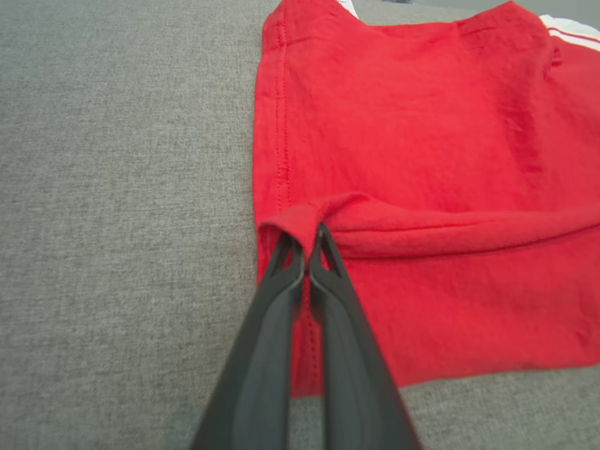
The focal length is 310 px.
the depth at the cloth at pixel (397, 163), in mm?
It's roughly 147 millimetres from the lens.
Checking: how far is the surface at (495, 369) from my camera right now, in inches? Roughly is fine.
Its depth is about 4 inches.
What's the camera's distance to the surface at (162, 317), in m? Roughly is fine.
Approximately 0.10 metres.
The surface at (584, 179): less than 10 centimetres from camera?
No.
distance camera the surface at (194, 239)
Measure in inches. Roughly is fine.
Depth: 5 inches.
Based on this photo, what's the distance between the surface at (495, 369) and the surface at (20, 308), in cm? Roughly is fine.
Estimated: 17 centimetres.
